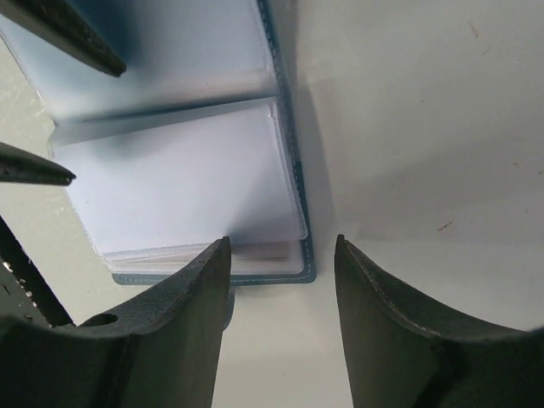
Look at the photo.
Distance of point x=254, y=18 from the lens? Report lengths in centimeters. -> 12.6 centimeters
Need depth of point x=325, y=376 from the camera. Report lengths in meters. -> 0.197 meters
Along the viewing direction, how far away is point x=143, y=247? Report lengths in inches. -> 6.4 inches
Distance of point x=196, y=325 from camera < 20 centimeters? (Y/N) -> Y
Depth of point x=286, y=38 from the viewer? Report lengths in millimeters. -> 127 millimeters
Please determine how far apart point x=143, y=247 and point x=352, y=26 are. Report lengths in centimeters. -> 12.0 centimeters
